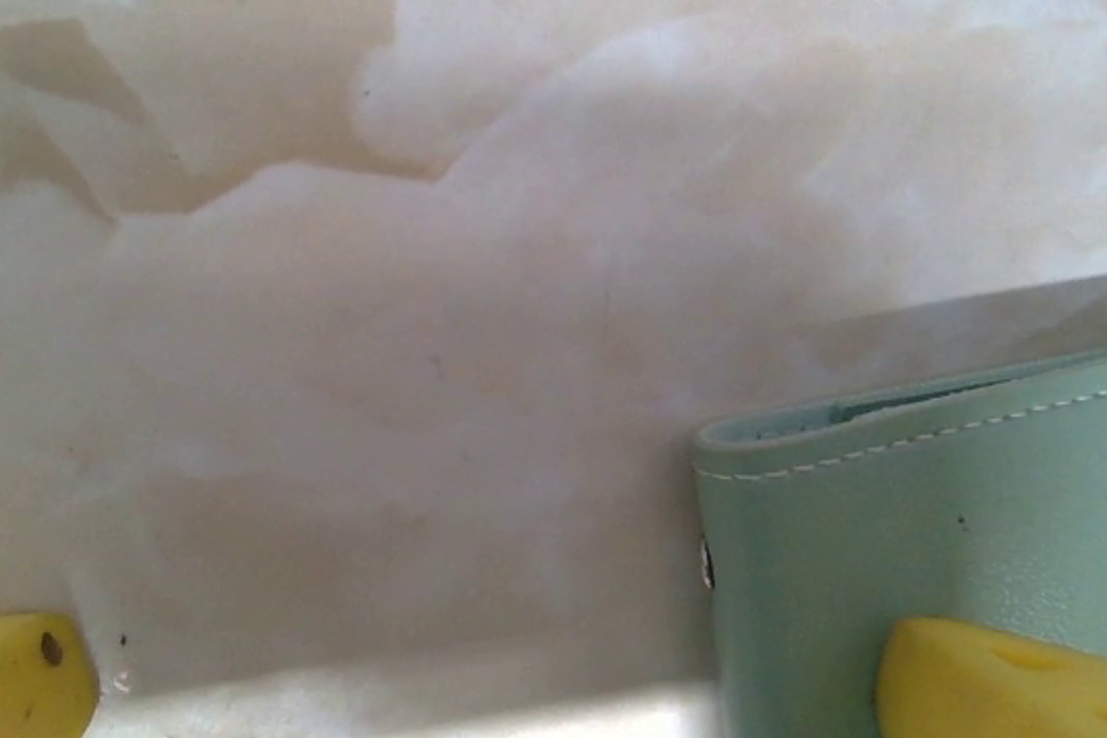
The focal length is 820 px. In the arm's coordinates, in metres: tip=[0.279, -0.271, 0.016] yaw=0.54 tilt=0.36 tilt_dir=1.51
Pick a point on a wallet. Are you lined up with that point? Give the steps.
Wallet: pixel (975, 498)
Spot straight below the gripper: (464, 628)
Offset right in the picture ≈ 0.057 m
Offset up in the picture ≈ 0.017 m
Picture right, in the arm's axes = (cos(yaw), sin(yaw)) = (cos(0.54), sin(0.54)) = (0.858, 0.514)
Picture up, in the arm's axes = (-sin(yaw), cos(yaw)) = (-0.514, 0.858)
Move = offset right * picture right + offset up * picture up = 0.057 * (0.858, 0.514) + 0.017 * (-0.514, 0.858) = (0.040, 0.044) m
New position = tip + move = (0.279, -0.271) + (0.040, 0.044) = (0.319, -0.227) m
Length of the move = sqrt(0.040^2 + 0.044^2) = 0.059 m
Lined up (within 0.02 m)? 0.059 >= 0.02, so no
